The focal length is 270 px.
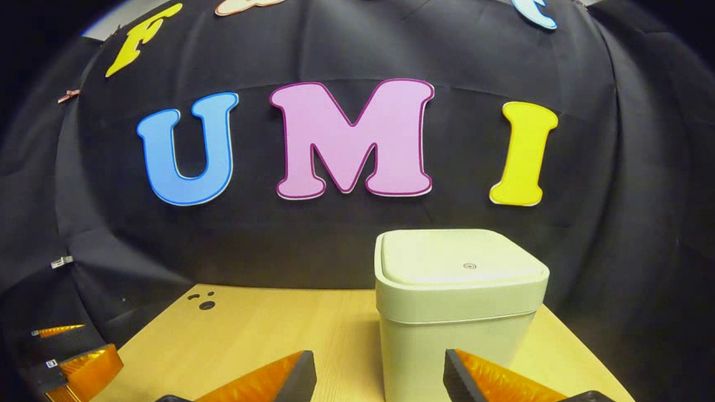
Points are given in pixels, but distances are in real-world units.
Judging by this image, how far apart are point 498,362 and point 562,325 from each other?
0.37m

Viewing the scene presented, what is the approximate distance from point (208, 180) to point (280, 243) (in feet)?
0.85

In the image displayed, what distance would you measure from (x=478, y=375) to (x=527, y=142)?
0.61 metres

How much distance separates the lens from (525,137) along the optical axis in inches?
20.55

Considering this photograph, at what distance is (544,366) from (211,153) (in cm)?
88.0

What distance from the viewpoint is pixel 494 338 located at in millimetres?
233

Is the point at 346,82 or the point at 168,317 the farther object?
the point at 168,317

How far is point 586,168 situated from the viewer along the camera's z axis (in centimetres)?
52.7

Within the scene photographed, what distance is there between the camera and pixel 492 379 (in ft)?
0.27

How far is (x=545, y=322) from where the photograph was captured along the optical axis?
45.4cm

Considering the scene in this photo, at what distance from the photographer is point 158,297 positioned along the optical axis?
676 mm

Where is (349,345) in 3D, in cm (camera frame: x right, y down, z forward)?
(-2.1, 34.0, 48.5)

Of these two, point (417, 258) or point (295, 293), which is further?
point (295, 293)

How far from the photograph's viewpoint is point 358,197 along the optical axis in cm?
59.8

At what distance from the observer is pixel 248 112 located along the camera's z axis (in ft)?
1.75

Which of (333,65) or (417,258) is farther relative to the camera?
(333,65)

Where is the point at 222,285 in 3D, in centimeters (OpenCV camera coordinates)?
(-43.7, 28.5, 73.5)

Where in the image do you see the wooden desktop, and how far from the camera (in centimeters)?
(260, 343), 48.8 centimeters
